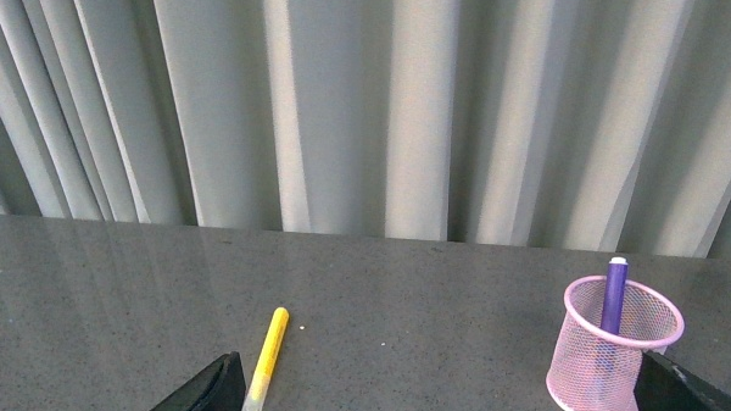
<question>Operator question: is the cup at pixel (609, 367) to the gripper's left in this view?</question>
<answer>nope</answer>
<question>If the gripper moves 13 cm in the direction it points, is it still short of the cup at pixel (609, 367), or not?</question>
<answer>yep</answer>
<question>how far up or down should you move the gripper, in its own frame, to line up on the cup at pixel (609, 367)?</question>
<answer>18.0 cm down</answer>
